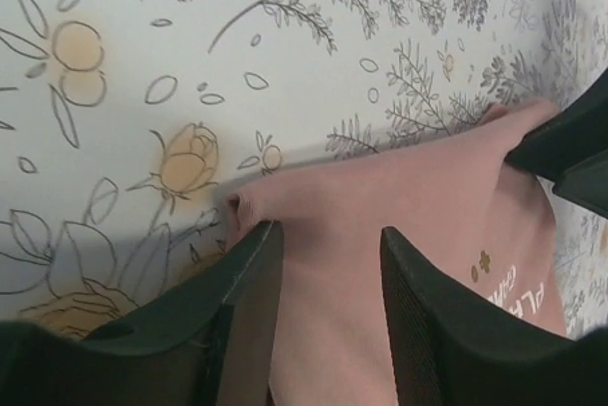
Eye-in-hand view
Could you work out how far sideways the hand must move to line up with the pink cloth seen at (477, 215)?
Answer:
right 6.8 centimetres
What depth would a depth sensor at the camera report for the pink cloth seen at (477, 215)?
Answer:
24.1 centimetres
